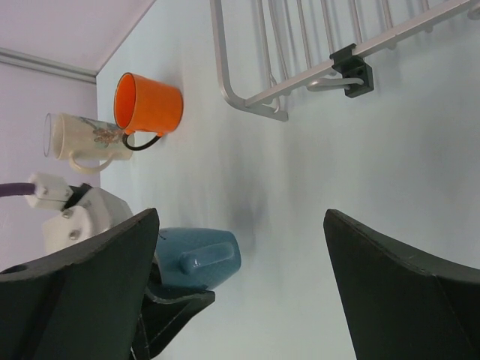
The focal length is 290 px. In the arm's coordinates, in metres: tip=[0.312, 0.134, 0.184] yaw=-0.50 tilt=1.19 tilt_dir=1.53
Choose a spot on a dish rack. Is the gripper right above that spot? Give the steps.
Dish rack: at (346, 61)
Spot straight below the gripper: (381, 211)
Offset right in the image ≈ 0.011 m, after correcting for the viewing angle (in raw pixels, the point is left of the landing spot)
Offset up in the image ≈ 0.110 m
Image right, in the arm's axes = (cos(yaw), sin(yaw)) = (cos(-0.50), sin(-0.50)) = (0.878, -0.479)
Image up, in the arm's axes = (-sin(yaw), cos(yaw)) = (0.479, 0.878)
Move = offset right × image right + offset up × image up = 0.011 × (0.878, -0.479) + 0.110 × (0.479, 0.878) = (0.062, 0.091) m
Target = tip + move = (0.312, 0.134) + (0.062, 0.091) = (0.374, 0.225) m
Distance to move = √(0.062² + 0.091²) = 0.110 m
Lined up (within 0.02 m)? 0.110 ≥ 0.02, so no
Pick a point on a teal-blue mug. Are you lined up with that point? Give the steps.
Teal-blue mug: at (196, 258)
Spot straight below the gripper: (381, 211)
Offset right in the image ≈ -0.116 m
Offset up in the image ≈ -0.042 m
Image right, in the arm's axes = (cos(yaw), sin(yaw)) = (cos(-0.50), sin(-0.50)) = (0.878, -0.479)
Image up, in the arm's axes = (-sin(yaw), cos(yaw)) = (0.479, 0.878)
Move = offset right × image right + offset up × image up = -0.116 × (0.878, -0.479) + (-0.042) × (0.479, 0.878) = (-0.122, 0.019) m
Target = tip + move = (0.312, 0.134) + (-0.122, 0.019) = (0.190, 0.153) m
Distance to move = √((-0.122)² + 0.019²) = 0.123 m
Lined up (within 0.02 m)? 0.123 ≥ 0.02, so no
